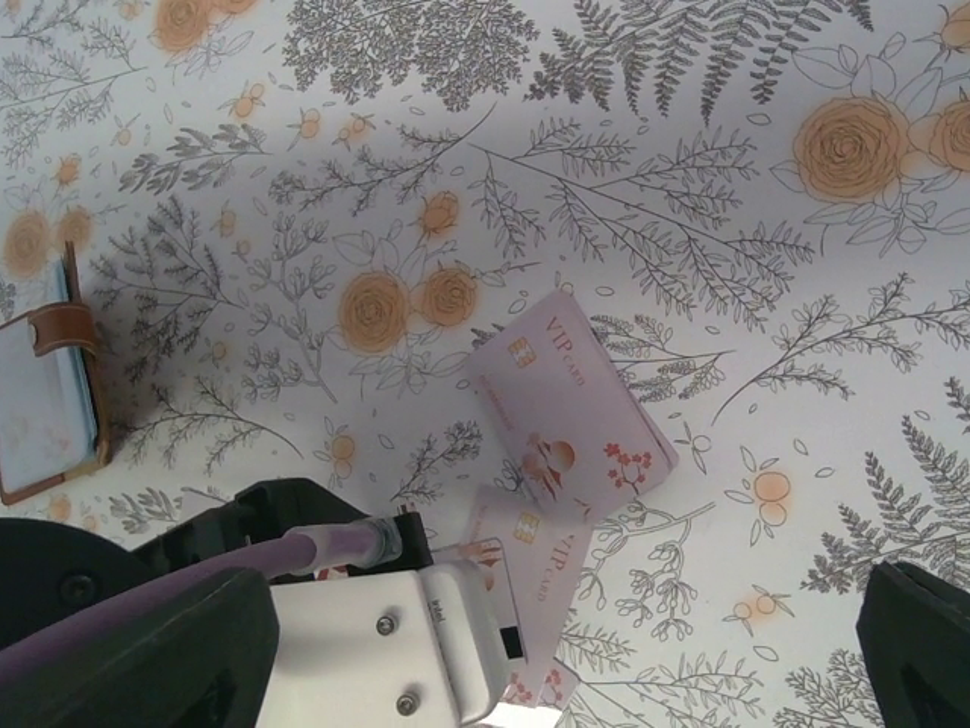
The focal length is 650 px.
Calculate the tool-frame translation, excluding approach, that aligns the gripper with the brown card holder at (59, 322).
Move 0.238m to the left and 0.036m down.
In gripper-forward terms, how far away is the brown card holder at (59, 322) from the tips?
The brown card holder at (59, 322) is 0.199m ahead.
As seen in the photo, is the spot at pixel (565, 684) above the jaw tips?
No.
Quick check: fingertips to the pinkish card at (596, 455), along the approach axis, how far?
Still 0.153m.
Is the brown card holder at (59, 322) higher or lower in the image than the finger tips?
The brown card holder at (59, 322) is higher in the image.
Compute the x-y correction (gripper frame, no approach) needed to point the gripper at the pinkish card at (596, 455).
Shift 0.008m to the right and 0.073m down.
